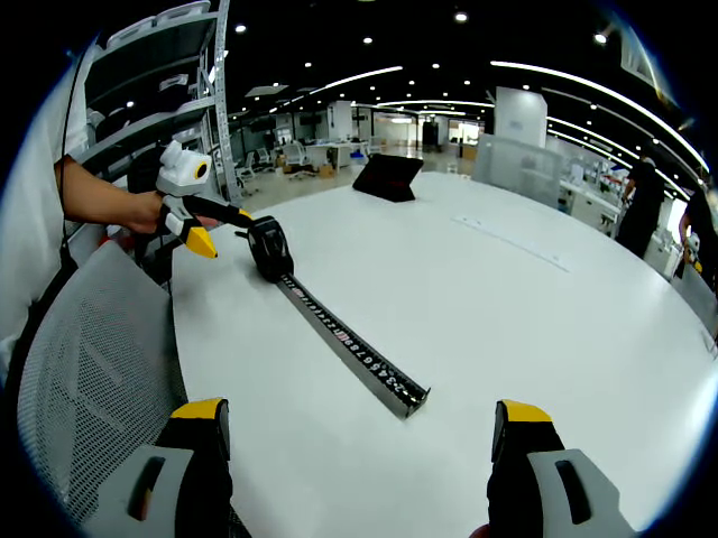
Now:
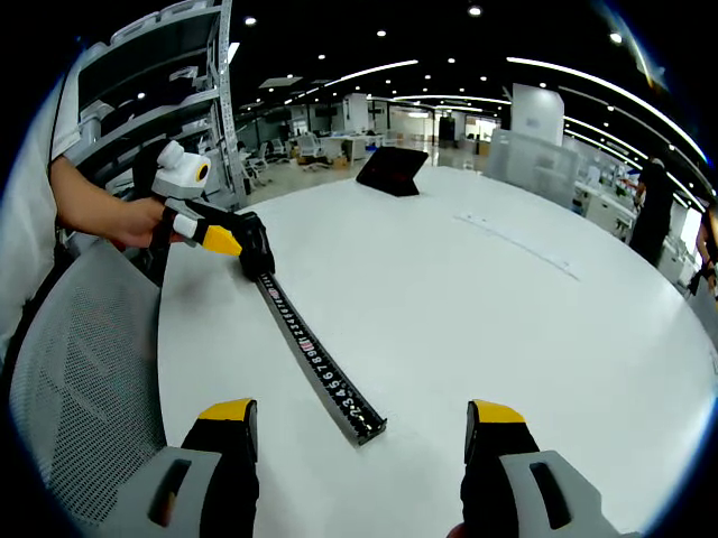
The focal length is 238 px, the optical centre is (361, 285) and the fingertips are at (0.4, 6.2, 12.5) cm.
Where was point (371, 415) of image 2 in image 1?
[414, 388]
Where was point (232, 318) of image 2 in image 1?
[253, 319]
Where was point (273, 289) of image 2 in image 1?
[296, 289]
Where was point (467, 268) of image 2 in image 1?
[470, 265]
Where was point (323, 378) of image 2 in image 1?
[364, 362]
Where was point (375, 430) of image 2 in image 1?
[418, 403]
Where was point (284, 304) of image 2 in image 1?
[310, 301]
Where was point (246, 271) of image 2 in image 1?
[264, 273]
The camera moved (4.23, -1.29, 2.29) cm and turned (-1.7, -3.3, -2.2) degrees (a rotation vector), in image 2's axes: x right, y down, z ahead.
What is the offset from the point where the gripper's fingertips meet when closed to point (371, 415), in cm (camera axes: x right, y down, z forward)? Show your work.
Same point in image 1: (414, 388)
Lens distortion: significant, but it mostly cancels in the depth
Corrected for the turn = (414, 388) rotated by (1.7, 3.3, 2.2) degrees = (424, 383)
Disparity in x = 424 - 371 = 53 px
Pixels from centre = 424 - 361 = 63 px
Depth = (focal length · move right - pixels from centre · move ahead) / disparity = (238 · 4.23 - 63 · 2.29) / 53 = (1006.74 - 144.27) / 53 = 862.47 / 53 = 16.3 cm
Right of the camera ≈ 0.7 cm
Down from the camera ≈ 9.9 cm
Offset = (right, down, depth) - fingertips = (0.7, 9.9, 16.3) - (0.4, 6.2, 12.5) = (0.3, 3.7, 3.8) cm
Between the fingers? no
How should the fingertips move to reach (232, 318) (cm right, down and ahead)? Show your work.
Same point in image 1: (253, 319)
Lens distortion: too large to triangulate
Depth ≈ 24.7 cm
Right of the camera ≈ -15.1 cm
Down from the camera ≈ 3.9 cm
Offset = (right, down, depth) - fingertips = (-15.1, 3.9, 24.7) - (0.4, 6.2, 12.5) = (-15.5, -2.3, 12.2) cm
Between the fingers? no
